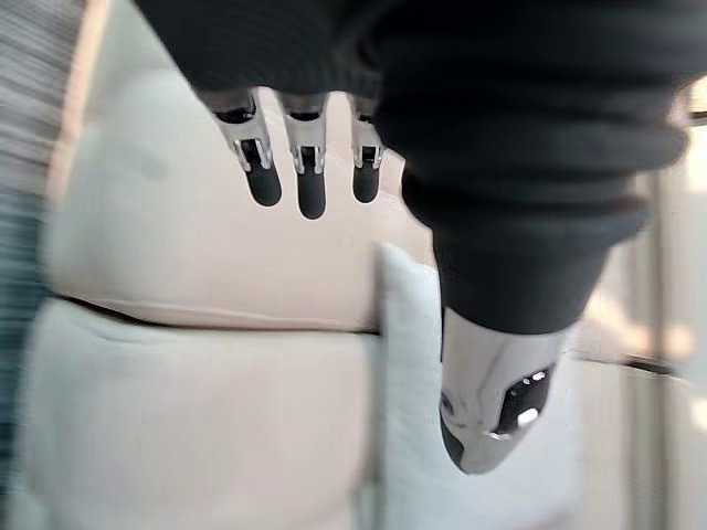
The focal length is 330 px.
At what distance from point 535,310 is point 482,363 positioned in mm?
21

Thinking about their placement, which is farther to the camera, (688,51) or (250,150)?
(250,150)

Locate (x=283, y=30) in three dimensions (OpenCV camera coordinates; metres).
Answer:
(-0.014, -0.043, 0.060)

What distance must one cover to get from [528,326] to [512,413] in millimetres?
36

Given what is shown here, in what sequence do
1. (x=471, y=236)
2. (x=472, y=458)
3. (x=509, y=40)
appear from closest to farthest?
1. (x=509, y=40)
2. (x=471, y=236)
3. (x=472, y=458)

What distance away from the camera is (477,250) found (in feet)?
0.220

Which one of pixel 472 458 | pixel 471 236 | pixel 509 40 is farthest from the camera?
pixel 472 458

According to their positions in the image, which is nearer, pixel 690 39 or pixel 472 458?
pixel 690 39

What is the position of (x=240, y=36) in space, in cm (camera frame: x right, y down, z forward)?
(-2.2, -4.4, 6.3)

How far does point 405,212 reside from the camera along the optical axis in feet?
1.684

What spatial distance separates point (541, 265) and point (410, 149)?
3.3 cm

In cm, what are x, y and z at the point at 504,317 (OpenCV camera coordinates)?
(3.1, 1.0, 7.2)

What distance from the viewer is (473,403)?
9.4 cm

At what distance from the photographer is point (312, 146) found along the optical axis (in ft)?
0.491

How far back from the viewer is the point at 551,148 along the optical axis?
0.173 ft

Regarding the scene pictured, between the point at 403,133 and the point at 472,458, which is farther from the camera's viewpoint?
the point at 472,458

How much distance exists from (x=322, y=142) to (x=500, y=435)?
133 millimetres

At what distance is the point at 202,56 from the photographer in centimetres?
7.0

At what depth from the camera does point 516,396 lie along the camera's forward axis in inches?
3.50

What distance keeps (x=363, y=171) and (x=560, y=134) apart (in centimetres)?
11.5

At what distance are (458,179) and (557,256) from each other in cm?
2.3

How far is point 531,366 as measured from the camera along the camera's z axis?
81 millimetres

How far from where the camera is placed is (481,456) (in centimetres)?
11.0
